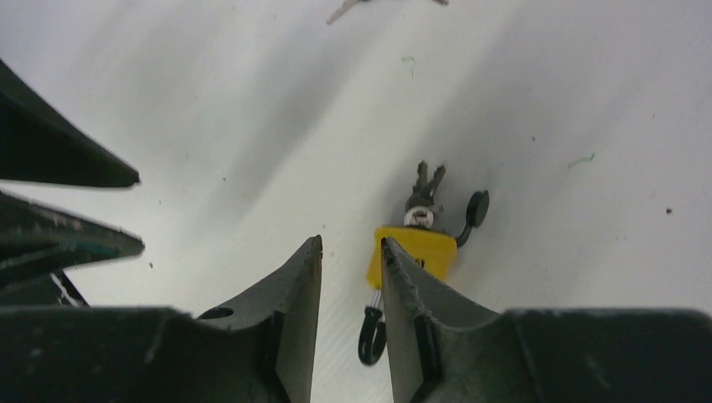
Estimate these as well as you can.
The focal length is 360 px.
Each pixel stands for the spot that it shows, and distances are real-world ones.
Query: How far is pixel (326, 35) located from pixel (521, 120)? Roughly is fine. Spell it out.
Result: Sixteen centimetres.
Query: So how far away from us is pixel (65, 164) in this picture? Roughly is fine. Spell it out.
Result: Sixteen centimetres.
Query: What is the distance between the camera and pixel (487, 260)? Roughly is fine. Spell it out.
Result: Twenty-three centimetres.
